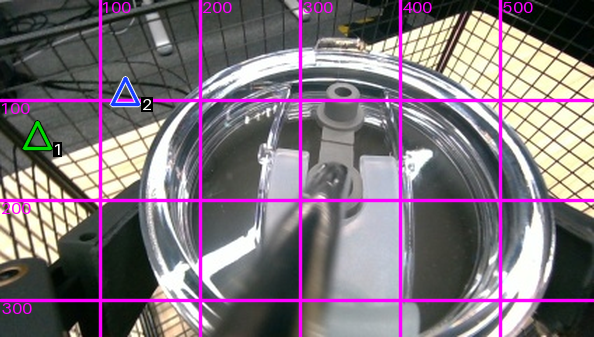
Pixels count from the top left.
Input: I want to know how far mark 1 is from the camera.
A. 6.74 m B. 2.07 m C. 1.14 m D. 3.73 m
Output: C
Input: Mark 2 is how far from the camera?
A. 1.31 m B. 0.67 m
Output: A
